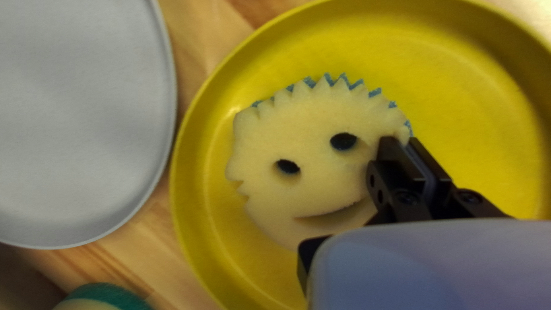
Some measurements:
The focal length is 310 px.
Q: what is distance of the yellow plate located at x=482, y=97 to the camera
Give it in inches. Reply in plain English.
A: The depth is 7.1 inches.
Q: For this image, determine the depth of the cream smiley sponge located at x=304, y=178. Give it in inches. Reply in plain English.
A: It's 6.6 inches away.
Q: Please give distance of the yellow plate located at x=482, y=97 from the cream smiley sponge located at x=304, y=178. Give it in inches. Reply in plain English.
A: Looks like 4.5 inches.
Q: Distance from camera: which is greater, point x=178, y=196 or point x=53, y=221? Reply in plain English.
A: Point x=53, y=221 is the farther one.
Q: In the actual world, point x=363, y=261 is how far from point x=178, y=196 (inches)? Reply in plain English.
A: It's about 6.3 inches.
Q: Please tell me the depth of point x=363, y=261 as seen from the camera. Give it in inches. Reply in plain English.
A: Somewhere near 2.8 inches.
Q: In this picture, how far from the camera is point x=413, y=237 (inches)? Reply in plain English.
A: Depth: 3.0 inches.
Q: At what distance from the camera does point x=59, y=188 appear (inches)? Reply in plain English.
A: 9.6 inches.
